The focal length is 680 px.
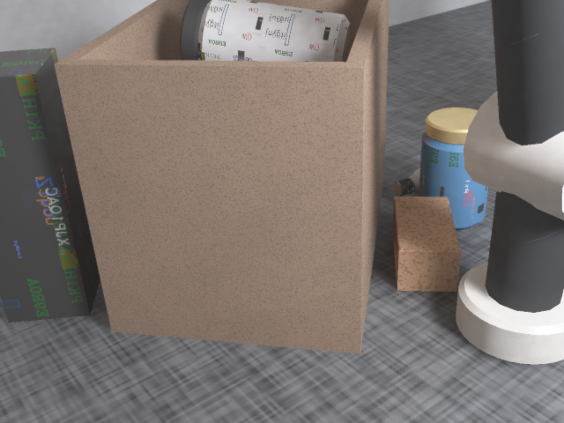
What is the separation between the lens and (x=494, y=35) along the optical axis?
0.405 m

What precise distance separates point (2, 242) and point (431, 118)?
38.8 centimetres

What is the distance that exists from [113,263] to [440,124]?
31.5 cm

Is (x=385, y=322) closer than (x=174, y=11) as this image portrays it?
Yes

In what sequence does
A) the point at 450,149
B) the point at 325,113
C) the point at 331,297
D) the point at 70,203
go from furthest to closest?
the point at 450,149 → the point at 70,203 → the point at 331,297 → the point at 325,113

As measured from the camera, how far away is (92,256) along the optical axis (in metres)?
0.586

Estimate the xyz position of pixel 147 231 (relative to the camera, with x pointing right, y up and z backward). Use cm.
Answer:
(-9.7, -1.4, -48.9)

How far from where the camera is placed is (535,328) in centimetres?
47.1

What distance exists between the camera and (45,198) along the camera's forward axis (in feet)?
1.671

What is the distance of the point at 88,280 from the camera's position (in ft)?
1.861

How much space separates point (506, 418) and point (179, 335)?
0.813 feet

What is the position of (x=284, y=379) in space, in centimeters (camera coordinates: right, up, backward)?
(0.2, -12.1, -48.7)

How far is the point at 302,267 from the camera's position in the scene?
0.479 meters

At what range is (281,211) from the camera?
1.509ft

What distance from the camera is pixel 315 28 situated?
1.719 ft

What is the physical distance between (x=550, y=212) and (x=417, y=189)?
273mm

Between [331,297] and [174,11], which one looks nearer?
[331,297]

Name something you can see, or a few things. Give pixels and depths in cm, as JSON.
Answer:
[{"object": "box", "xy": [40, 197], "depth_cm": 50.9}, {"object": "jar", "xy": [261, 33], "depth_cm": 52.7}]
